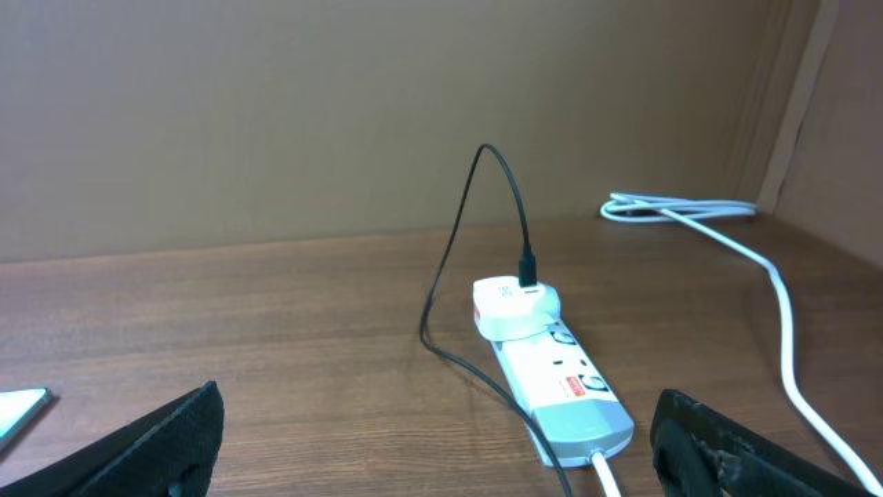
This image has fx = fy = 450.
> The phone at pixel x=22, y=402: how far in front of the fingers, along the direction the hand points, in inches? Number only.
7.8
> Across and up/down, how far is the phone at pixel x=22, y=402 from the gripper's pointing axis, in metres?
left: 0.333; down: 0.190
